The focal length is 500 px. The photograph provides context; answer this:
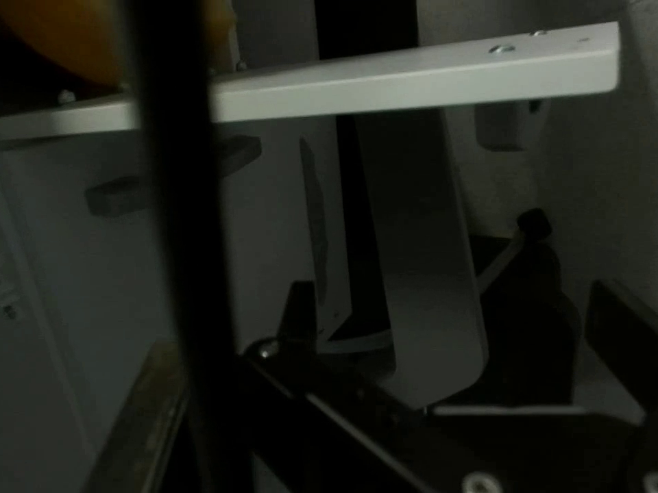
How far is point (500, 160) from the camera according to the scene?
0.932 meters

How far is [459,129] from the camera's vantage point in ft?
3.115

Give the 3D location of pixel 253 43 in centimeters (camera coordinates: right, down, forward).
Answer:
(-5.8, -16.0, 40.2)

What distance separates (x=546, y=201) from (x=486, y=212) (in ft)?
0.384

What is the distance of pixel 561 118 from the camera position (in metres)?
0.850

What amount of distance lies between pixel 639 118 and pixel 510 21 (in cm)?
26.8

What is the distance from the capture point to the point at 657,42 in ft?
2.432

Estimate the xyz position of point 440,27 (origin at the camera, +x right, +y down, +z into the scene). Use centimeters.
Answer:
(20.2, -39.7, 89.7)

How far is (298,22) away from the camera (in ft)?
1.440

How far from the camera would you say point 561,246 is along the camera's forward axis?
0.931 meters

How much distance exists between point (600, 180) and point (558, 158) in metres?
0.082

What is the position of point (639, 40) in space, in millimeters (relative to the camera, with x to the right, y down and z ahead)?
(484, -322, 754)

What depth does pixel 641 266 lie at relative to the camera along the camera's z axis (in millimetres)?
872

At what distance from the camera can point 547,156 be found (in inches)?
34.85

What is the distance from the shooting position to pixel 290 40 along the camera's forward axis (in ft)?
1.424

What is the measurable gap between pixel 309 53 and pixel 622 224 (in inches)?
27.27

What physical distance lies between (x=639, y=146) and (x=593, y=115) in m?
0.091

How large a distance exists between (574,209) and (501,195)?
135 millimetres
